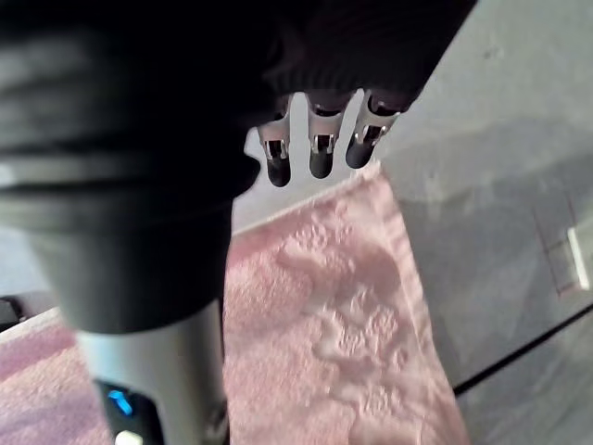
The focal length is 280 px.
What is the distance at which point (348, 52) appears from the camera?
63mm

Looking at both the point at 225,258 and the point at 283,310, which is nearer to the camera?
the point at 225,258

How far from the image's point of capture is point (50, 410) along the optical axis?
24.5 cm

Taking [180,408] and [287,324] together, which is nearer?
[180,408]

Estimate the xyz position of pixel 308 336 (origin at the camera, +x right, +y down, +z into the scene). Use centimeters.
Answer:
(2.0, 10.4, 28.6)

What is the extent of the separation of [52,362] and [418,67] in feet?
1.099

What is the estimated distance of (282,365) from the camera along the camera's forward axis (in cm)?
28.1

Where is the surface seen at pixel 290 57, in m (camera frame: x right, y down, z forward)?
(0.000, -0.035, 0.056)

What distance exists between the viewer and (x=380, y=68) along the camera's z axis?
73 mm

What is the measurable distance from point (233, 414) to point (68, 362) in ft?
0.517

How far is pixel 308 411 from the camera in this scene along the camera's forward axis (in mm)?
282

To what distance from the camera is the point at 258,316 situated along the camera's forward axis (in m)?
0.279

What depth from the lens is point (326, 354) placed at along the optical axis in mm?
288

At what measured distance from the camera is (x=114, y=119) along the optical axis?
0.042 meters

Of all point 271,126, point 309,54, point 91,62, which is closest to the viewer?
point 91,62

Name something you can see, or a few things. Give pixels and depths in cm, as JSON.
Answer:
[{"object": "towel", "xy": [324, 324], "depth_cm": 28.9}]

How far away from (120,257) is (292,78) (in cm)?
5.1

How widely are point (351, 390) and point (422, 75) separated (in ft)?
0.960
